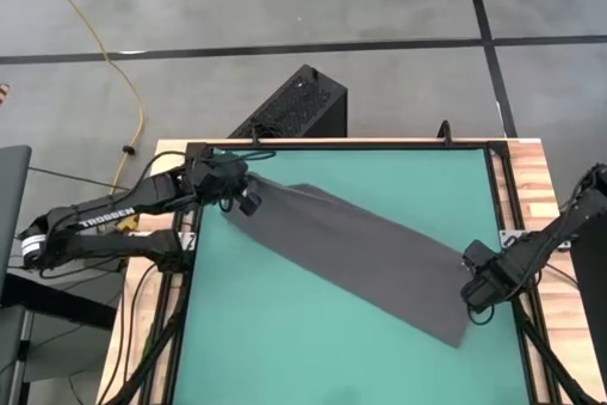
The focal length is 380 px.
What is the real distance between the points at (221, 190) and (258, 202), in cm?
8.6
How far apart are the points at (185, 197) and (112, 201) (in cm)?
13.0
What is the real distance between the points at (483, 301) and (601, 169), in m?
0.338
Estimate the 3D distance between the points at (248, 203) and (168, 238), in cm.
22.6
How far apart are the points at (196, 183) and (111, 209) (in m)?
0.157
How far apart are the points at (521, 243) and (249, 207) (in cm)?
62.7
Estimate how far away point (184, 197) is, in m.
0.741
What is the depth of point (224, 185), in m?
0.838
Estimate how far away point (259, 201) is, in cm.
87.4
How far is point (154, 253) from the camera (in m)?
0.890
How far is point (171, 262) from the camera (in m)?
0.924
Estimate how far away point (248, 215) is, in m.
0.888
